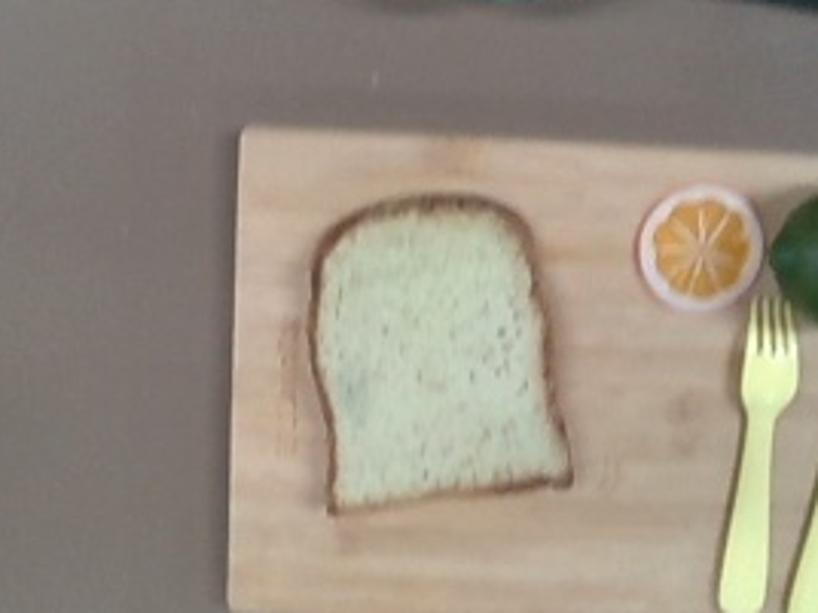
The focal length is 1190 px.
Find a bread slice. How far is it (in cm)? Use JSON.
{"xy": [425, 321], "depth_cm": 54.7}
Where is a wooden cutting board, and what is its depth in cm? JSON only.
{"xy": [615, 550], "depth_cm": 57.0}
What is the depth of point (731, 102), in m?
0.540
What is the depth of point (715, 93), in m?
0.539
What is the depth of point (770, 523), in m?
0.563
